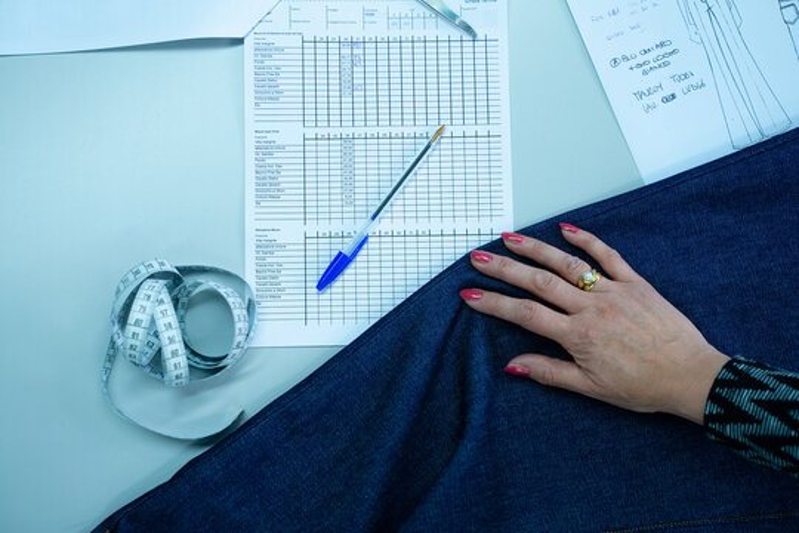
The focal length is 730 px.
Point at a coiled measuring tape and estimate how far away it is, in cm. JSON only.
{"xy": [166, 329], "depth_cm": 52.3}
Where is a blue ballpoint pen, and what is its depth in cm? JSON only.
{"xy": [370, 222], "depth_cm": 55.3}
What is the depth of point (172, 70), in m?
0.563
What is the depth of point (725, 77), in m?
0.560
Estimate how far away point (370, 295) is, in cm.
55.5
